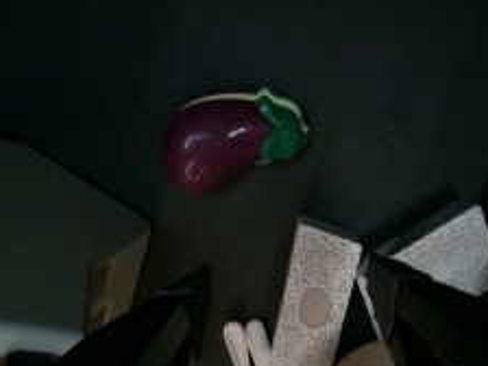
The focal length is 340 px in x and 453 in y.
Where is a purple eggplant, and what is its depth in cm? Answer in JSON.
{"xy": [210, 140], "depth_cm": 17.4}
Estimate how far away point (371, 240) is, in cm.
20.8
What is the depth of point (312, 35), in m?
0.191
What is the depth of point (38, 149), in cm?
22.0
